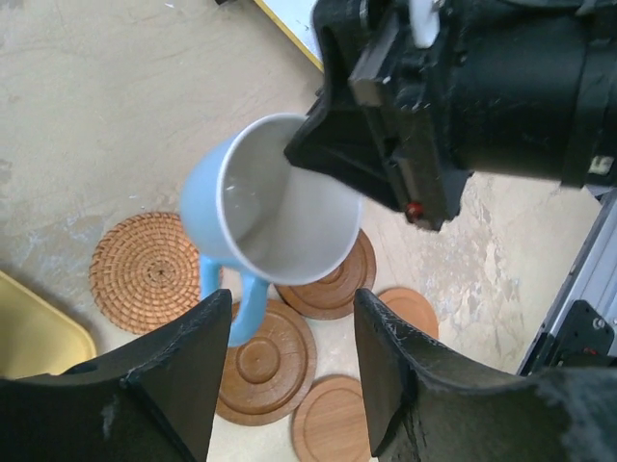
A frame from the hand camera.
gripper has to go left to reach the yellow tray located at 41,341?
Yes.
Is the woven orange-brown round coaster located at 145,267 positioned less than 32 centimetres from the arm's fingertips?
Yes.
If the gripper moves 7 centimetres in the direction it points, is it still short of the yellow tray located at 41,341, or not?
No.
